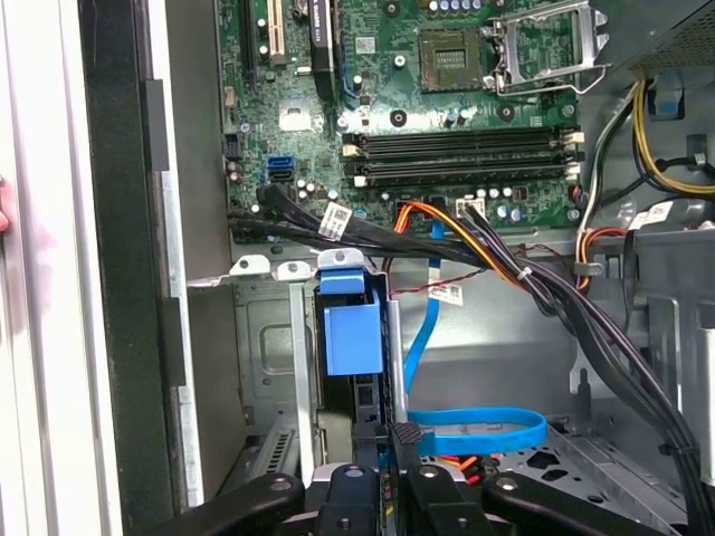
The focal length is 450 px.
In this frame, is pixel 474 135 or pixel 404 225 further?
pixel 474 135

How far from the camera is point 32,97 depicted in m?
0.320

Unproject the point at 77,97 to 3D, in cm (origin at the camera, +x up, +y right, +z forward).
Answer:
(12.8, -20.3, 32.1)

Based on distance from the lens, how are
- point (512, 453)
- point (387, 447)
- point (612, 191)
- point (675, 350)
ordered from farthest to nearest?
point (612, 191) > point (512, 453) > point (675, 350) > point (387, 447)

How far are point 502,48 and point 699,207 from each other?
7.34 inches

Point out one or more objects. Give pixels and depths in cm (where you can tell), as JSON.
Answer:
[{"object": "disk", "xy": [344, 338], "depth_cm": 16.8}, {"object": "light-blue flat data cable", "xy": [475, 427]}, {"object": "grey sheet-metal drive cage", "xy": [265, 357], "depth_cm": 32.2}]

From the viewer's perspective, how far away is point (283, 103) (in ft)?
0.994

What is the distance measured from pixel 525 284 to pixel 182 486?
0.198 m

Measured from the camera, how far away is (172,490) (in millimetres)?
154

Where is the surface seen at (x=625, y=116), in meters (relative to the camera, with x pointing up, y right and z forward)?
(0.106, 0.183, 0.297)

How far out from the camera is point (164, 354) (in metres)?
0.154

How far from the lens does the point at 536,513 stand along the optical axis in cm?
9.8

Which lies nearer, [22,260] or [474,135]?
[474,135]

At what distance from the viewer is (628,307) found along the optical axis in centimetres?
24.3

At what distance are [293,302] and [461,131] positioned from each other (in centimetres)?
19.5

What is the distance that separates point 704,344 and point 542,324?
0.163 m

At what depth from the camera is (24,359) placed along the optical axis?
0.326 m

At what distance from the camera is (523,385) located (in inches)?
12.96
